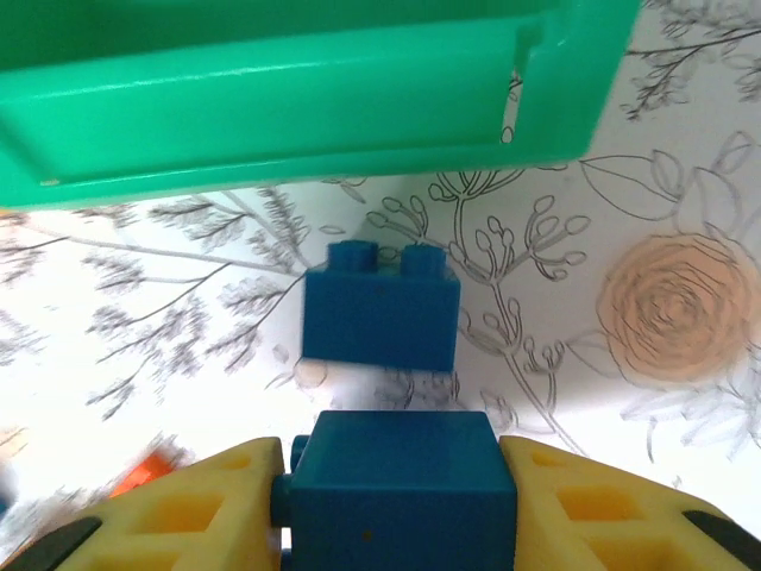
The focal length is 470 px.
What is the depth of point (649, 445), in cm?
12.3
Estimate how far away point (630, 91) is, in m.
0.112
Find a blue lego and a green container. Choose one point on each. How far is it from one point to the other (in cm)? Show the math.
Blue lego: at (371, 314), depth ≈ 9.2 cm
Green container: at (133, 98), depth ≈ 7.6 cm
Gap across the image ≈ 5.4 cm
Depth gap = 9.2 - 7.6 = 1.6 cm
Straight-line distance = √(gap across the image² + depth gap²) = √(5.4² + 1.6²) = 5.6 cm
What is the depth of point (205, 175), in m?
0.088
